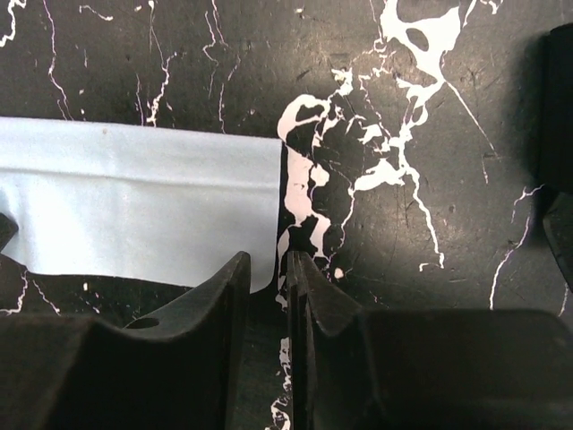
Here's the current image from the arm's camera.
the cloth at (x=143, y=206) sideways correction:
left by 2.1 in
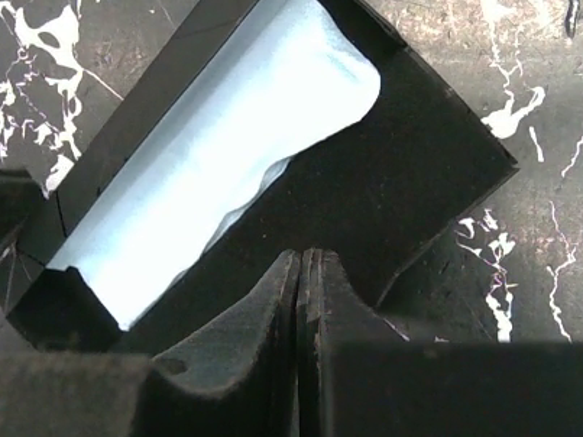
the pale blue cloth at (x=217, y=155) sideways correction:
left by 1.2 in
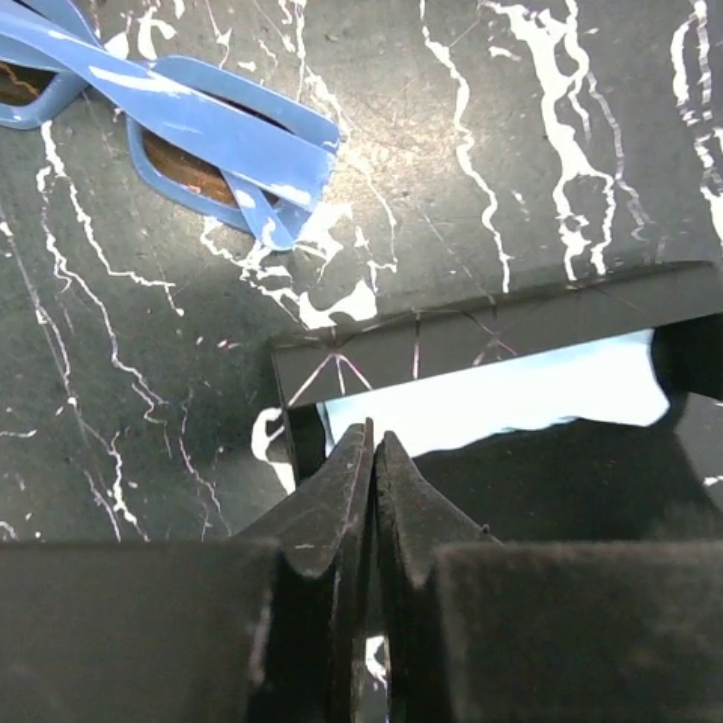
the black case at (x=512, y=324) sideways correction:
right by 1.8 in
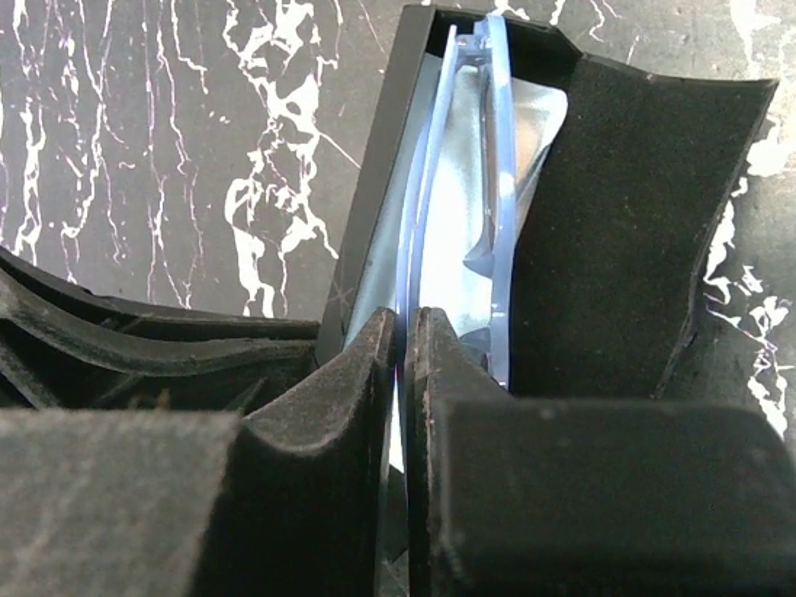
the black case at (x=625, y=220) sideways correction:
right by 2.4 in
